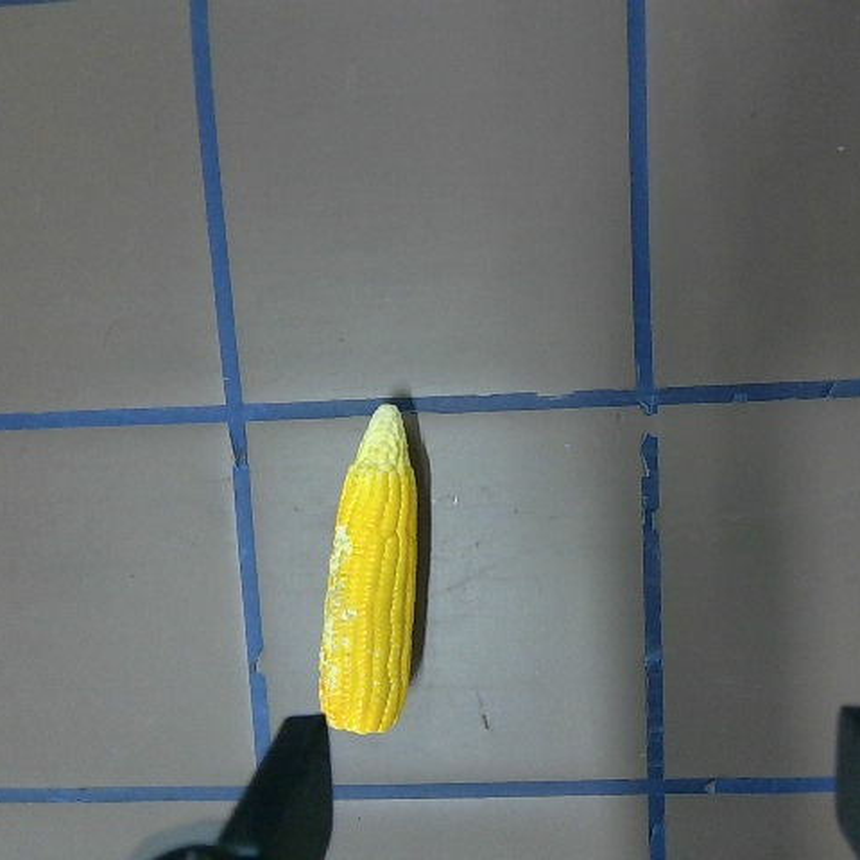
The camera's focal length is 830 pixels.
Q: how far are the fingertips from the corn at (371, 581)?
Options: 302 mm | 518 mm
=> 302 mm
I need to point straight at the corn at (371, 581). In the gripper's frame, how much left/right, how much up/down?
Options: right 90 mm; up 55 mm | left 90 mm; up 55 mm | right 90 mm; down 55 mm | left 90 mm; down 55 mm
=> left 90 mm; down 55 mm
